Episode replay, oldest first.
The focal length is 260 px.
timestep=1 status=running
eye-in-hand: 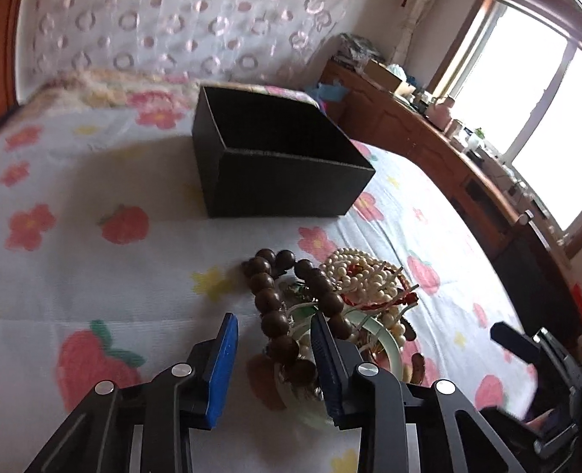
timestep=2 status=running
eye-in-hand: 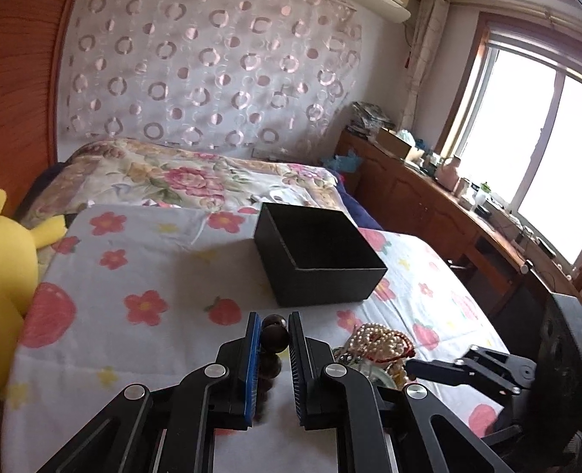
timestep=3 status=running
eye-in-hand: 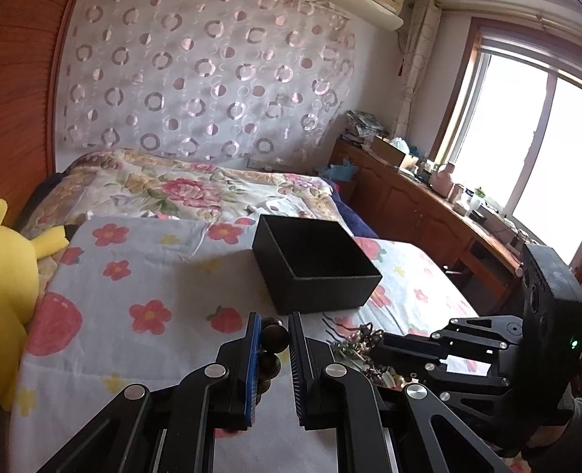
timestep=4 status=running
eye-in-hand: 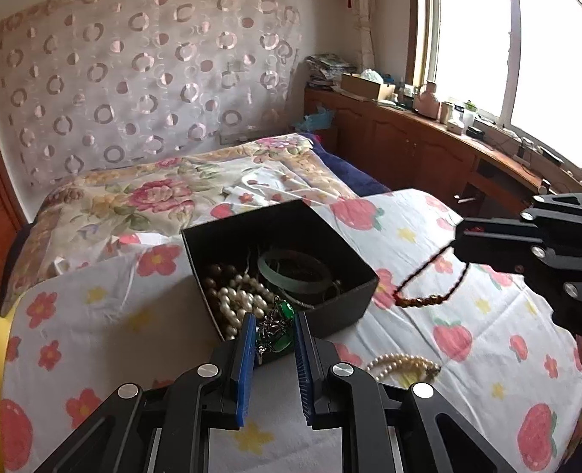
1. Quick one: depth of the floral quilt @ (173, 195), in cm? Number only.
90.1
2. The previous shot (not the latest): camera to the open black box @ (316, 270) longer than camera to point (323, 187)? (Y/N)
N
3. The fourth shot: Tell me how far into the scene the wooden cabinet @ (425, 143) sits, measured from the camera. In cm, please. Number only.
125.0
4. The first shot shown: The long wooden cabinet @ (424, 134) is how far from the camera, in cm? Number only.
128.1
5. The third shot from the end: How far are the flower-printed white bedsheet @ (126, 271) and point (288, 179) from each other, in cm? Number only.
116.1
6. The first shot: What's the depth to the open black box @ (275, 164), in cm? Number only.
16.1
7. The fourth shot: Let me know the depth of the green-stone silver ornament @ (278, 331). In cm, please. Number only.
12.9
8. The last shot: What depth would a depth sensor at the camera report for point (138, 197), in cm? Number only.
88.0
